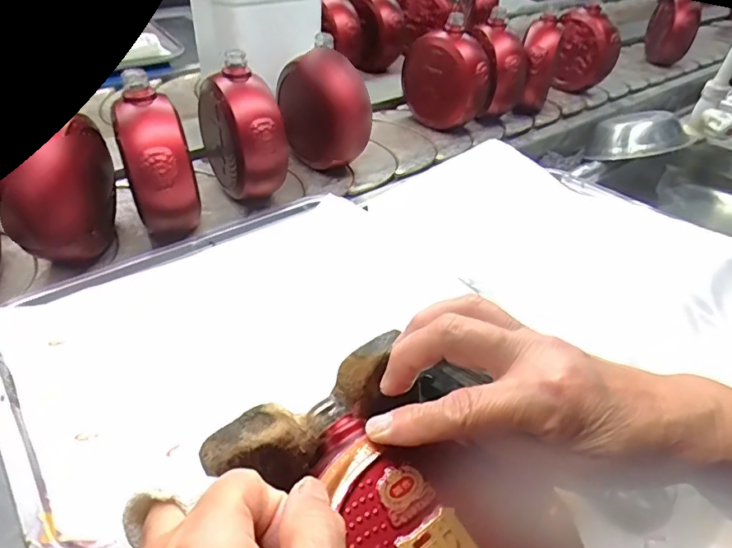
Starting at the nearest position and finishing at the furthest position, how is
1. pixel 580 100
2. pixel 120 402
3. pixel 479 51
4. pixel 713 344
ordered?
pixel 120 402, pixel 713 344, pixel 479 51, pixel 580 100

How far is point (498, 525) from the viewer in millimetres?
221

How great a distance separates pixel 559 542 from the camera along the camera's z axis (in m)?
0.219

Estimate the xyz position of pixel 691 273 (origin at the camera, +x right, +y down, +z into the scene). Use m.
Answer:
(0.441, -0.001, 0.682)

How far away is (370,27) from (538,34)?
12.95 inches

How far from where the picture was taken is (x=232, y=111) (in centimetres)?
51.8

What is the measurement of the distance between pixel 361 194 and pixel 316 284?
5.62 inches

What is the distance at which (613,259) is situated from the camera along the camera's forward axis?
0.736 meters

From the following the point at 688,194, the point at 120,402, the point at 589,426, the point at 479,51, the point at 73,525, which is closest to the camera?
the point at 589,426

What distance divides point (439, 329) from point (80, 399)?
26.2 centimetres

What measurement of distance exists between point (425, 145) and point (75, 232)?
1.573ft

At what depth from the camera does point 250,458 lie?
0.748 ft

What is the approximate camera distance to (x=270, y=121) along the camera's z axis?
528 millimetres

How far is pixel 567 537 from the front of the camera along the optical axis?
8.68 inches

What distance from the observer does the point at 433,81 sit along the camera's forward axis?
767 millimetres

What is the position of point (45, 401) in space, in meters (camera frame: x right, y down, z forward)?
(-0.213, 0.085, 0.334)

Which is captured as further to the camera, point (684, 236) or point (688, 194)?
point (688, 194)

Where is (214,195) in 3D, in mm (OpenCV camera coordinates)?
(-187, -97, 624)

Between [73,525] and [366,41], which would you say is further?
[366,41]

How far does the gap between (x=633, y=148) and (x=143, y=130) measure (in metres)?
0.667

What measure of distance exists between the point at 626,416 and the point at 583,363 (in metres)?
0.026

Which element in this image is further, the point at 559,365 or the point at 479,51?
the point at 479,51

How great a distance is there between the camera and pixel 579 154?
2.961 feet
